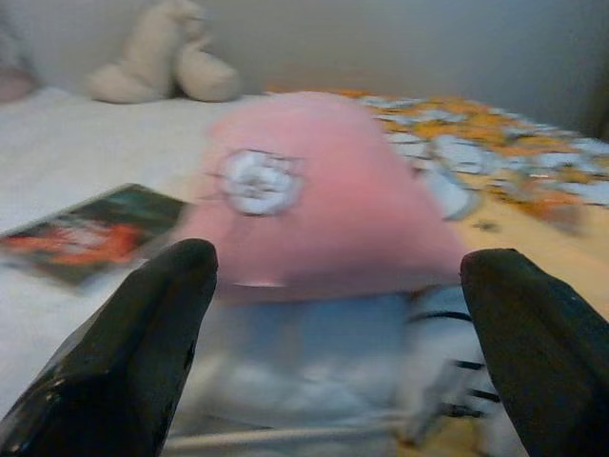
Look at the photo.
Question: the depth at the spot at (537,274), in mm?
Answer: Depth: 81 millimeters.

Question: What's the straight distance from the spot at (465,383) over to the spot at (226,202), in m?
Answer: ~0.265 meters

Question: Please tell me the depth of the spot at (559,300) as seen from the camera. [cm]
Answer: Somewhere near 7.2 centimeters.

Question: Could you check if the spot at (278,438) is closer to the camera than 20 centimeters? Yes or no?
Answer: no

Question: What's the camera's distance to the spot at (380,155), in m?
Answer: Somewhere near 0.387 meters.

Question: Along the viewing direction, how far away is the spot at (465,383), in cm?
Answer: 34.9 centimeters from the camera.

